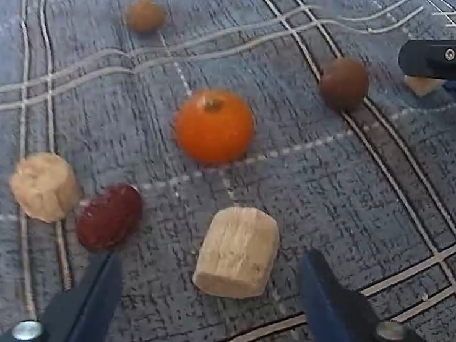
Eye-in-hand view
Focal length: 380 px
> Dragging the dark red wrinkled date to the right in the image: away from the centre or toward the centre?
Toward the centre
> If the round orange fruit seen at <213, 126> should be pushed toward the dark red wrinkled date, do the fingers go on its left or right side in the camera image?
Right
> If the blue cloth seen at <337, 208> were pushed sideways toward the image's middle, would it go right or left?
Left
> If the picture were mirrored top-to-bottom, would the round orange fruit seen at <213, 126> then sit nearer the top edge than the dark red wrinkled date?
No
